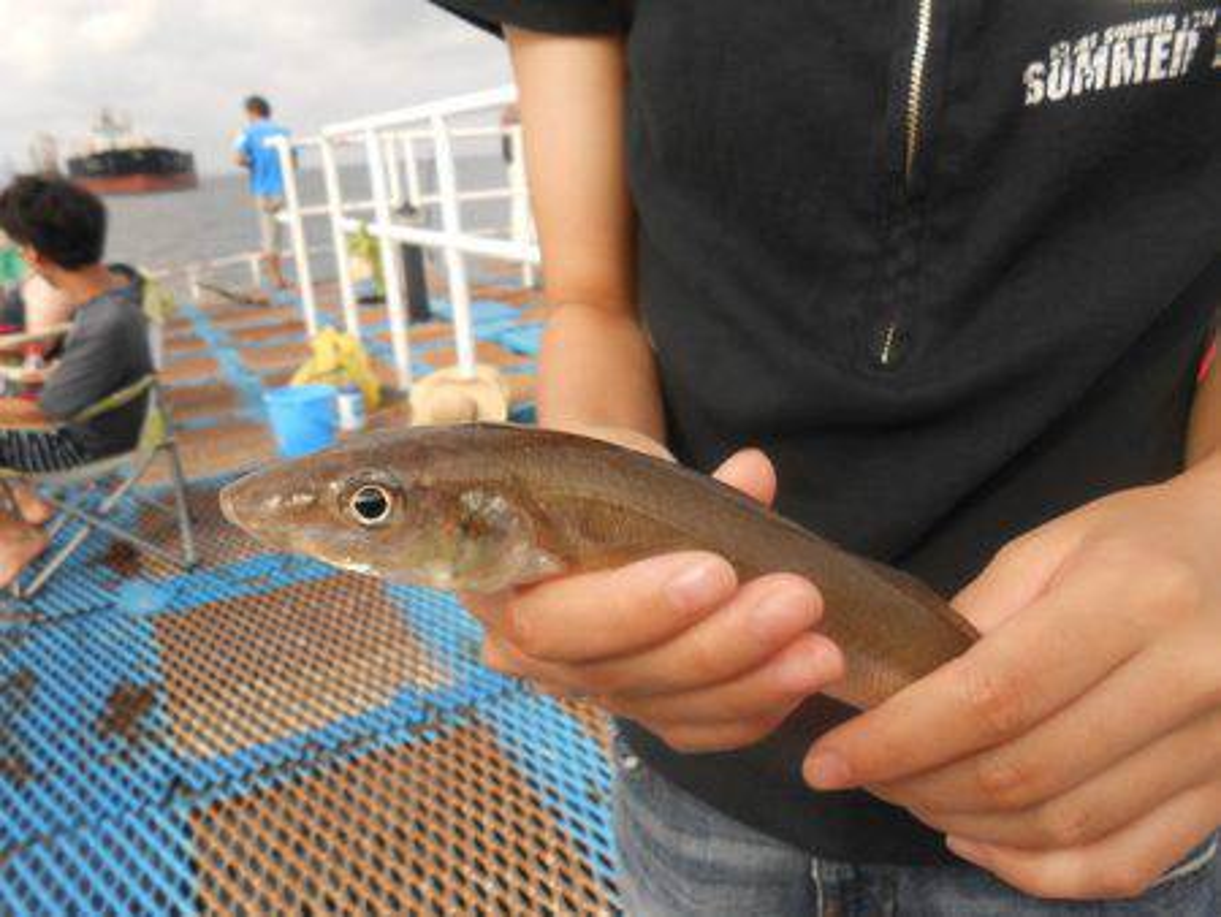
how far is it the blue bucket seen at column 302, row 419 to the point at column 430, row 500
Report lengths in meters.
Approx. 2.99 metres.

how far is it the point at column 383, row 723 to the point at column 316, row 736
Report lengths in meters.
Approx. 0.14 metres.

I want to know how far the blue bucket seen at column 302, row 419 is from the camera. Report lengths in meters.
Approx. 3.91 metres.

Can you tell if the point at column 744, row 39 is more than 2 metres away from the camera? Answer yes or no.
No.

Tell me the distance from the viewpoint to the point at column 430, row 500. Report lengths in meters.
Approx. 1.07 metres.

